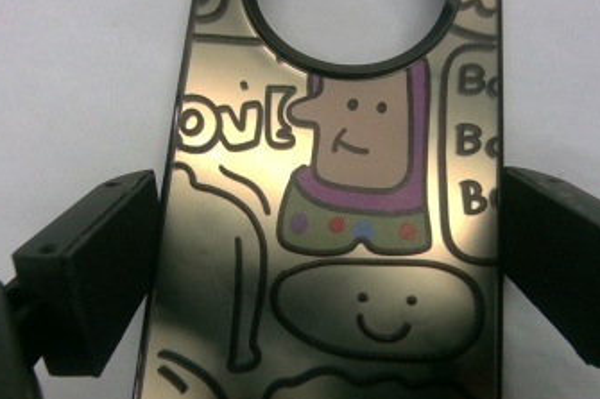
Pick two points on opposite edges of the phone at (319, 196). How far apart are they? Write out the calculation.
True size: about 7.0 cm
Endpoints: (165, 196), (495, 196)
Size in the image = 495 - 165 = 330 px
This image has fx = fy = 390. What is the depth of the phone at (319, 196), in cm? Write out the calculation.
Depth = focal length * true size / size in the image = 390 * 7.0 / 330 = 8.3 cm
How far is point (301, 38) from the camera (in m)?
0.106
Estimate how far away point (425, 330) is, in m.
0.078
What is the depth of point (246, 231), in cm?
8.0
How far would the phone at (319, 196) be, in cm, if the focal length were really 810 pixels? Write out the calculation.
Depth = focal length * true size / size in the image = 810 * 7.0 / 330 = 17.2 cm
